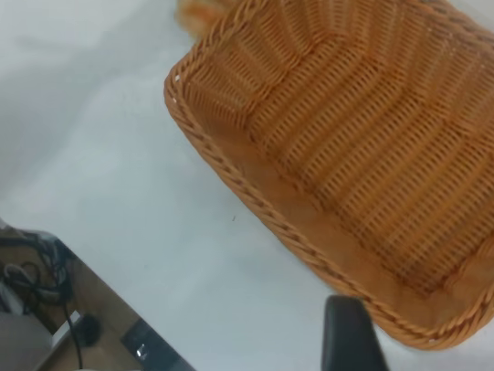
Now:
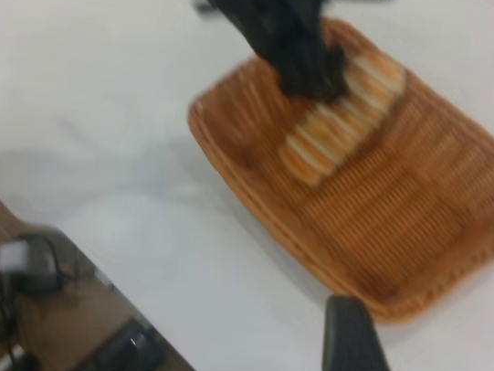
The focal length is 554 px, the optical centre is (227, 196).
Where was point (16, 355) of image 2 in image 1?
[74, 321]
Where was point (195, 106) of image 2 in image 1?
[173, 82]
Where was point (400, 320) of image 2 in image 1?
[445, 342]
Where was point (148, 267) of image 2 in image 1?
[151, 272]
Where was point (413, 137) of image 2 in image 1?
[452, 82]
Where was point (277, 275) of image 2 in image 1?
[298, 270]
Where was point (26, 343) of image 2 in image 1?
[83, 304]
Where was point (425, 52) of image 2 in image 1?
out of view
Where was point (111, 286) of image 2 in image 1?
[115, 296]
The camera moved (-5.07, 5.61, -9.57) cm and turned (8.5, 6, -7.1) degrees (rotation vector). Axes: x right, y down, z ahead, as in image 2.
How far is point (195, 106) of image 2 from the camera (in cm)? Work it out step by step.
In image 1: (173, 82)
Lens distortion: small
Without the rotation = (173, 82) rotated by (-8.5, -6, 7.1) degrees = (125, 155)
Shift in x = 125 - 195 = -70 px
Pixels from centre = 125 - 227 = -102 px
Depth = (focal length * move right - pixels from centre * move ahead) / shift = (554 * (-5.07) - (-102) * (-9.57)) / (-70) = (-2808.78 - 976.14) / (-70) = -3784.92 / (-70) = 54.1 cm
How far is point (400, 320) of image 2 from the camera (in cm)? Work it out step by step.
In image 1: (445, 342)
Lens distortion: small
Without the rotation = (445, 342) rotated by (-8.5, -6, 7.1) degrees = (365, 451)
Shift in y = 451 - 320 = 131 px
Pixels from centre = 451 - 196 = 255 px
Depth = (focal length * move down - pixels from centre * move ahead) / shift = (554 * 5.61 - 255 * (-9.57)) / 131 = (3107.94 - (-2440.35)) / 131 = 5548.29 / 131 = 42.4 cm
